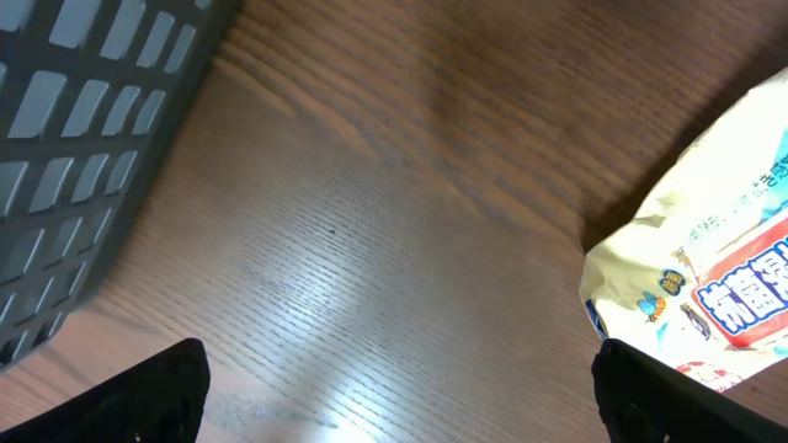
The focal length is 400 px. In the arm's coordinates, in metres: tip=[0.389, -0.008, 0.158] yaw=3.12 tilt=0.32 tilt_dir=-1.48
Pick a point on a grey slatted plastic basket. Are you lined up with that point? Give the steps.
Grey slatted plastic basket: at (105, 59)
Where the gripper would land: (404, 239)
Gap right in the picture ≈ -0.116 m
Gap up in the picture ≈ 0.087 m
Picture right, in the arm's axes = (cos(yaw), sin(yaw)) = (cos(3.12), sin(3.12)) = (-1.000, 0.022)
Picture up, in the arm's axes = (-sin(yaw), cos(yaw)) = (-0.022, -1.000)
Move = gap right × picture right + gap up × picture up = -0.116 × (-1.000, 0.022) + 0.087 × (-0.022, -1.000) = (0.114, -0.090) m
Goal = tip + move = (0.389, -0.008) + (0.114, -0.090) = (0.503, -0.098) m
Length of the move = √(0.114² + (-0.090)²) = 0.145 m
Lined up (within 0.02 m)? 0.145 ≥ 0.02, so no
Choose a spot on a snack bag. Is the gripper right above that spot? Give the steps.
Snack bag: at (685, 282)
Where the gripper would land: (404, 239)
Gap right in the picture ≈ 0.154 m
Gap up in the picture ≈ -0.015 m
Picture right, in the arm's axes = (cos(yaw), sin(yaw)) = (cos(3.12), sin(3.12)) = (-1.000, 0.022)
Picture up, in the arm's axes = (-sin(yaw), cos(yaw)) = (-0.022, -1.000)
Move = gap right × picture right + gap up × picture up = 0.154 × (-1.000, 0.022) + (-0.015) × (-0.022, -1.000) = (-0.154, 0.018) m
Goal = tip + move = (0.389, -0.008) + (-0.154, 0.018) = (0.235, 0.010) m
Length of the move = √((-0.154)² + 0.018²) = 0.155 m
Lined up (within 0.02 m)? 0.155 ≥ 0.02, so no
